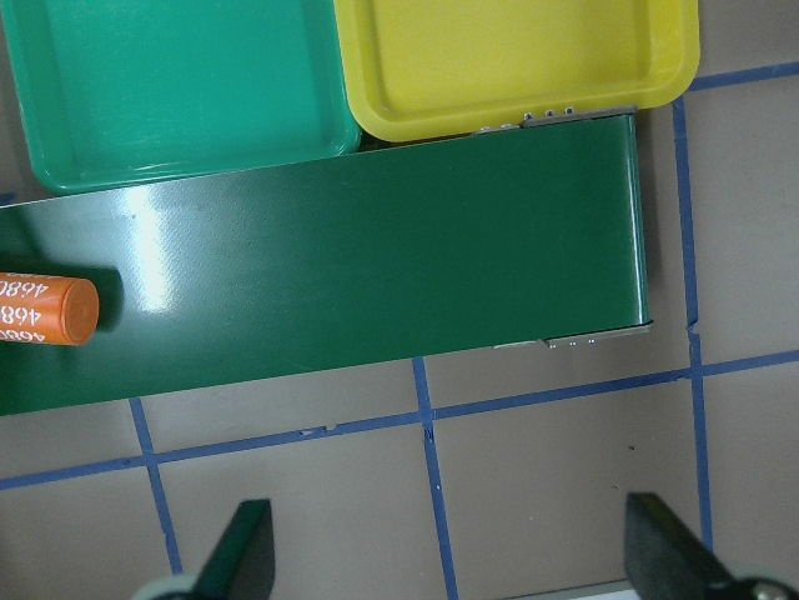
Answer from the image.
> To get the tool pointing straight at the cylinder at (45, 309), which way do I go and by how much in millimeters?
left by 250; up by 27
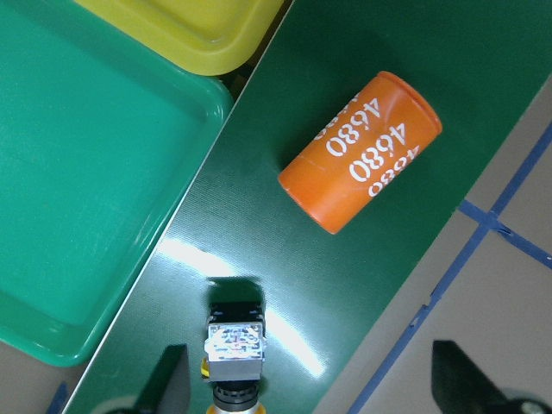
> To get the tool pointing straight at the cylinder at (388, 124), which way do I go and by how much in millimeters?
right by 43; up by 94
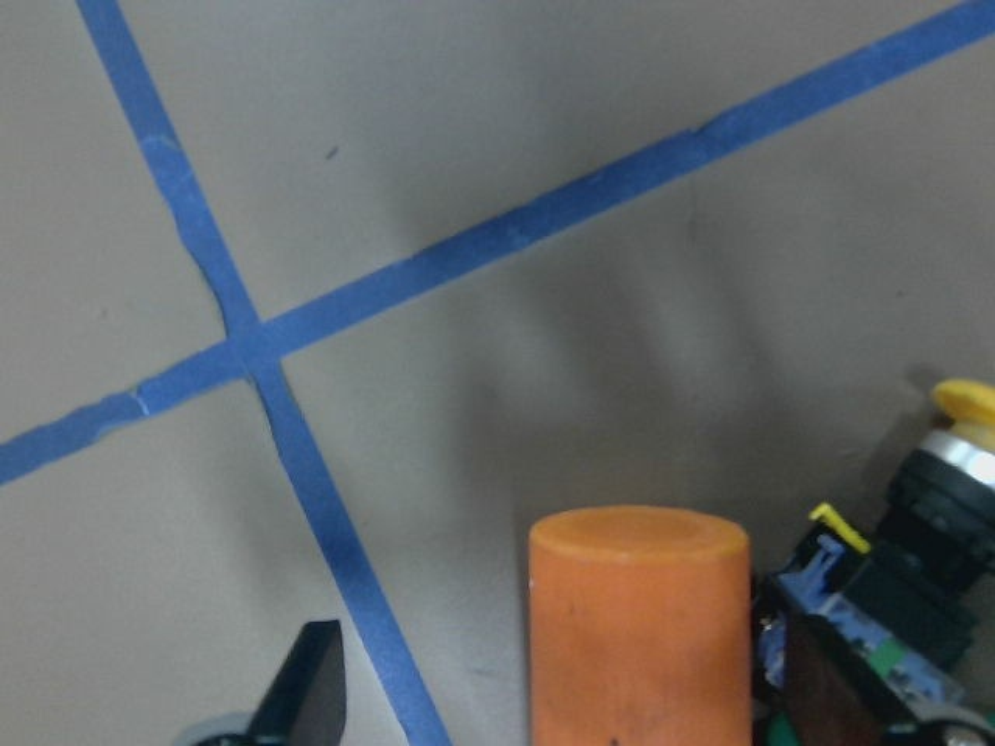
> To get the tool pointing straight at the cylinder at (638, 586), which way do I go and by how much in millimeters?
right by 13; up by 21
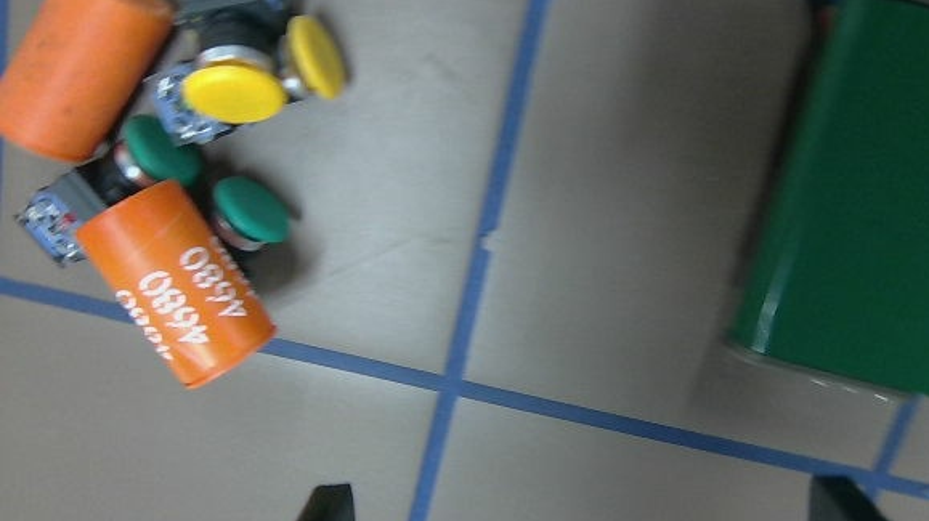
> To get the tool pointing straight at the cylinder at (101, 26), which way do I go and by how much in millimeters?
left by 186; up by 125
